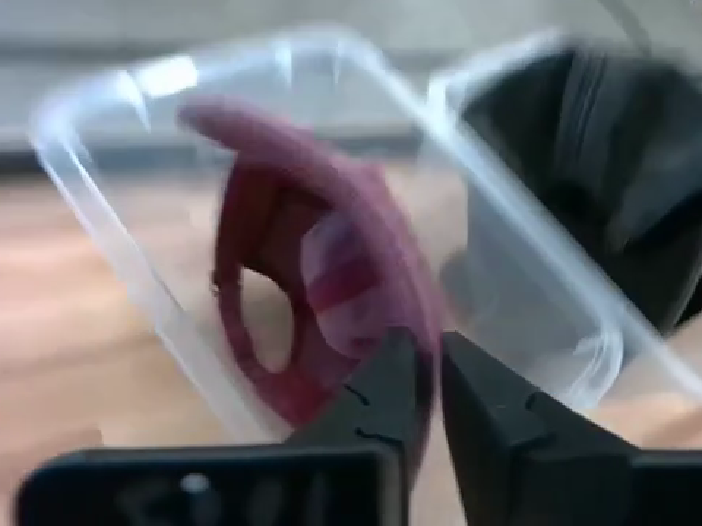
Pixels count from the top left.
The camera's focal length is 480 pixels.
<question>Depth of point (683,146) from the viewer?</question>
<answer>32.2 centimetres</answer>
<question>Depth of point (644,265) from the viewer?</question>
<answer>37.3 centimetres</answer>
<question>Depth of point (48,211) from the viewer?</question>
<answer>38.0 centimetres</answer>
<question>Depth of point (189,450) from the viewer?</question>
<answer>3.7 centimetres</answer>
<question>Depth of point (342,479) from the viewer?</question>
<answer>3.5 centimetres</answer>
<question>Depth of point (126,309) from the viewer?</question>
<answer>36.0 centimetres</answer>
